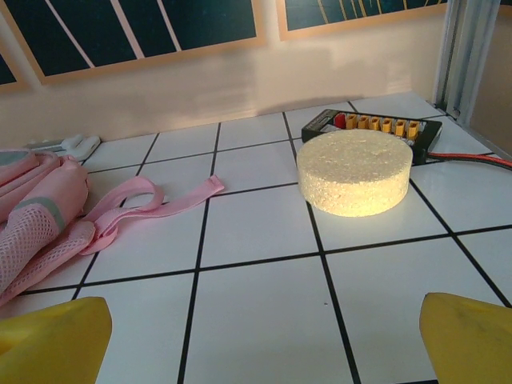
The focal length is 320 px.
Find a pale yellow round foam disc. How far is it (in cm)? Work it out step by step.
Position in the image: (354, 171)
Edge pixels: (298, 173), (409, 173)
Apparent size = 409 - 298 = 111 px
True size ≈ 9.3 cm
Distance = focal length · true size / apparent size = 320 · 9.3 / 111 = 26.8 cm
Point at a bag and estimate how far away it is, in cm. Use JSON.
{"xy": [43, 186], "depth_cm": 28.3}
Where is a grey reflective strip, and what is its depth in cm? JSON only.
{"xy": [45, 202], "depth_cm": 26.0}
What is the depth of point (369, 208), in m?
0.27
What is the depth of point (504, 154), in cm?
34.9
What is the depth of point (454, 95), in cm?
43.9
